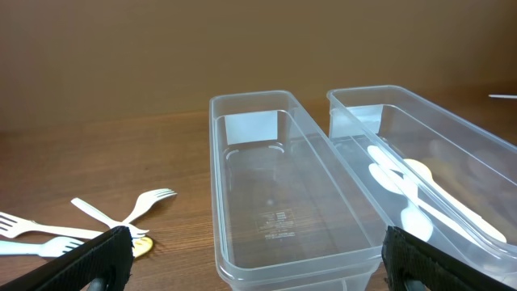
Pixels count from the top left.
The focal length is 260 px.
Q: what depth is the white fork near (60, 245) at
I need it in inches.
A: 11.4 in.
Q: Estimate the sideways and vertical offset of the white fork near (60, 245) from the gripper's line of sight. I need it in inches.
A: 8.7 in to the left, then 6.1 in down.
